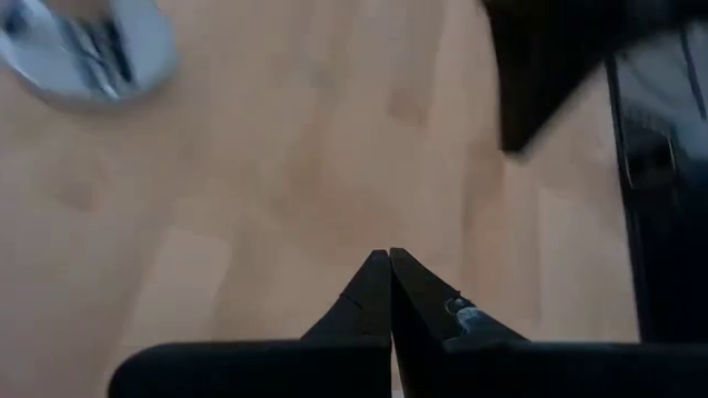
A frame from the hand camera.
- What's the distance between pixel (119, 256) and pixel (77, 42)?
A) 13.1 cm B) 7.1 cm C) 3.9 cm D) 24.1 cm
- A
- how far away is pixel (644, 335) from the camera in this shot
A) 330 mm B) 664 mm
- A
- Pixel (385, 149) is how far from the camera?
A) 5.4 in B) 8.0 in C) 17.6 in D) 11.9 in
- D
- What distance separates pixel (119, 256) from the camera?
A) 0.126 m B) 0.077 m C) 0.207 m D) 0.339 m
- C
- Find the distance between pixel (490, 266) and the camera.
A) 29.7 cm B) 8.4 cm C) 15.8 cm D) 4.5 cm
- A
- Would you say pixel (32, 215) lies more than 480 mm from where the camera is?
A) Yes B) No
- B
